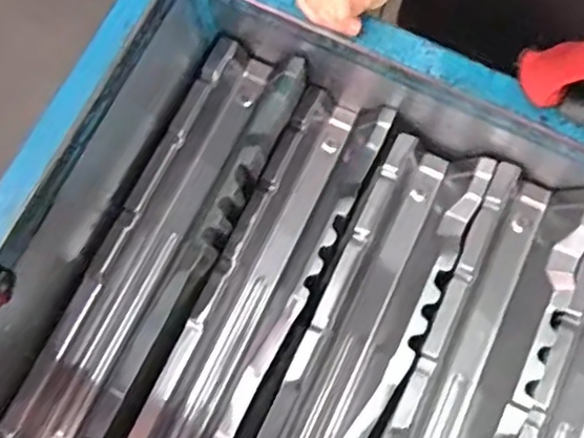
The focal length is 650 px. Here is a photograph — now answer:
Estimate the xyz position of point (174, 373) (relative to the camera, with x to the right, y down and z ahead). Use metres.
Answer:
(-0.143, 0.190, 0.823)

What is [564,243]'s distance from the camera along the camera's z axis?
74.9cm

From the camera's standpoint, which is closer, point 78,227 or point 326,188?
point 78,227

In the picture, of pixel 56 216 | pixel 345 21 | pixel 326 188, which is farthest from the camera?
pixel 326 188

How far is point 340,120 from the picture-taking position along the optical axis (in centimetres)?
88.9

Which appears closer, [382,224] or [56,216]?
[56,216]

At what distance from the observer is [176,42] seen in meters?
0.78

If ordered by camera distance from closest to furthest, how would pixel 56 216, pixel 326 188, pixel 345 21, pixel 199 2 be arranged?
pixel 345 21 < pixel 56 216 < pixel 199 2 < pixel 326 188

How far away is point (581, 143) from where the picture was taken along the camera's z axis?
618 millimetres

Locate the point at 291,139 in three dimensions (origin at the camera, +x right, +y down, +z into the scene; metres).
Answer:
(0.000, -0.106, 0.868)

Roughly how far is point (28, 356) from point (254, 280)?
0.28 m

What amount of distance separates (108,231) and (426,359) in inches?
16.07

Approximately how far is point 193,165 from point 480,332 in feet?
1.36

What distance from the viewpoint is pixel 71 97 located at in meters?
0.65

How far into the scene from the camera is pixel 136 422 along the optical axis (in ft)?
2.65

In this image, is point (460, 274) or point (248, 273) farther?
point (248, 273)

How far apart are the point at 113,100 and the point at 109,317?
11.04 inches

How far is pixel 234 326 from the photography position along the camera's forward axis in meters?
0.85

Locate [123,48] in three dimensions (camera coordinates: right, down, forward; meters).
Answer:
(-0.168, -0.170, 0.662)

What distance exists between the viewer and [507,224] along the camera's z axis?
814mm

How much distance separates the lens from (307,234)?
33.93 inches

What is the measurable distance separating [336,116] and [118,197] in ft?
1.00

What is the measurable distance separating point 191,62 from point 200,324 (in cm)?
32.9
